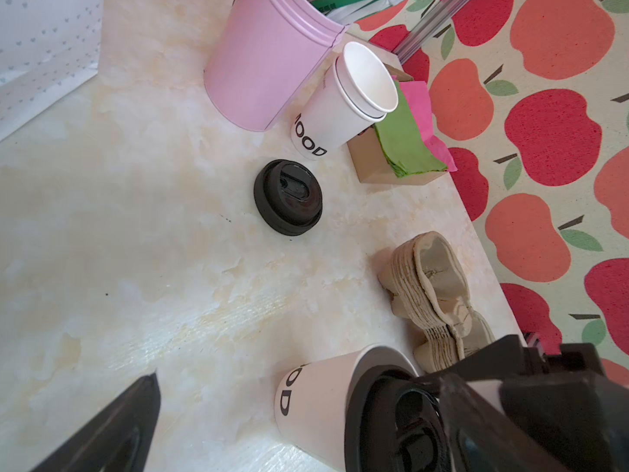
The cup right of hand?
Yes
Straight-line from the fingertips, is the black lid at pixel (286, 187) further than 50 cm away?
No
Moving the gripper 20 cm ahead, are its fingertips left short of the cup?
No
